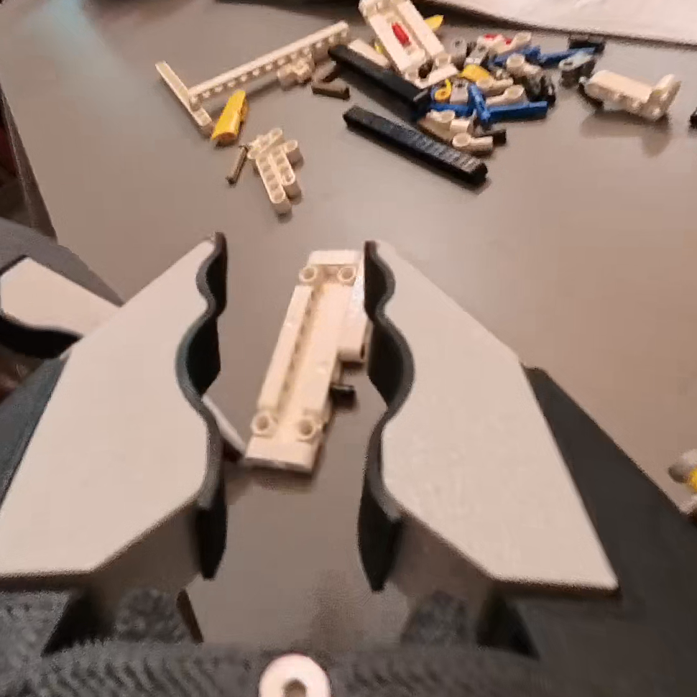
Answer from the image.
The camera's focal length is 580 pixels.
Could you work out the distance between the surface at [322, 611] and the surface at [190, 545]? 10.6 cm.
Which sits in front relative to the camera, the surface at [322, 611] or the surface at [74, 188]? The surface at [322, 611].
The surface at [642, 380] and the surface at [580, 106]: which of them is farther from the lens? The surface at [580, 106].
